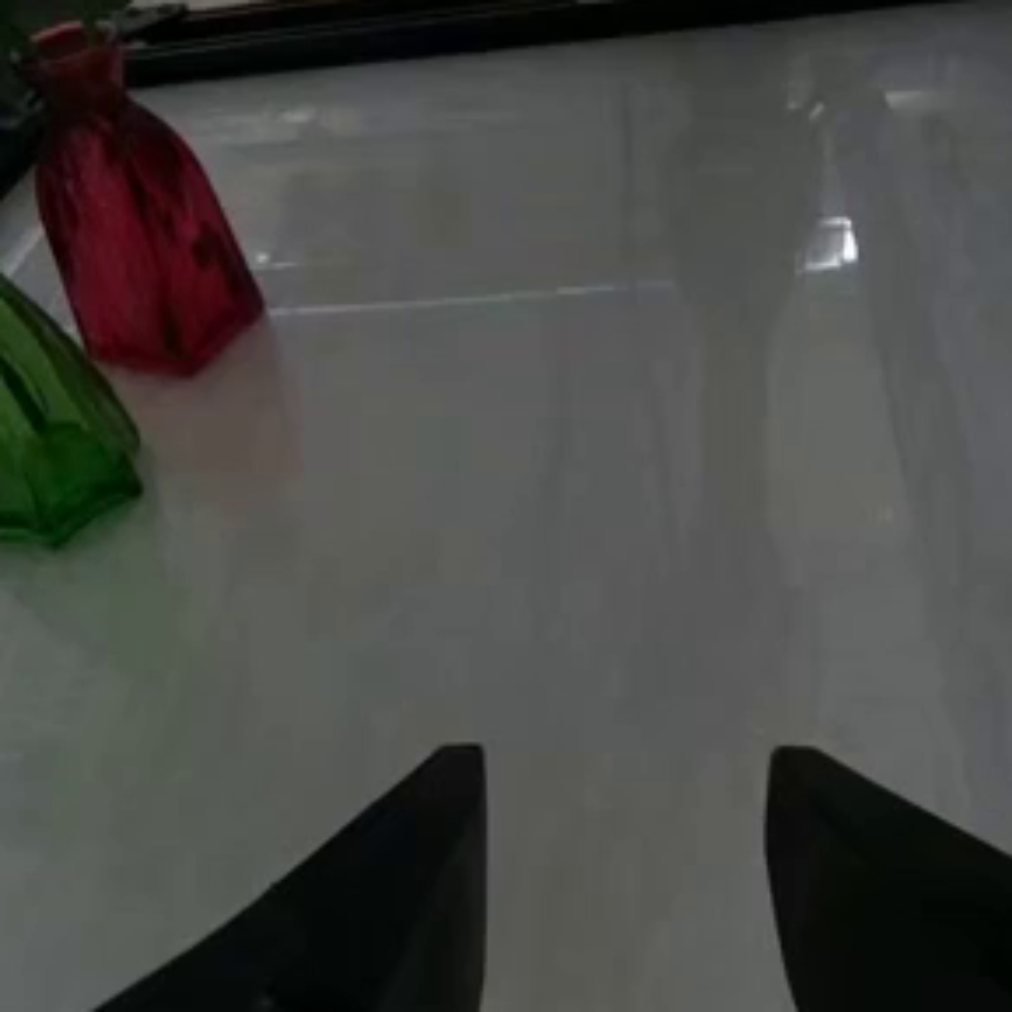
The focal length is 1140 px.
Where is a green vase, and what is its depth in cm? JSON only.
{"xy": [26, 425], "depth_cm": 34.1}
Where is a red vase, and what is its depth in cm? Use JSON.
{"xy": [159, 281], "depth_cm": 39.4}
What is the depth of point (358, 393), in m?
0.397
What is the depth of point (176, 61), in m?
0.631
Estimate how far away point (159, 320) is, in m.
0.401
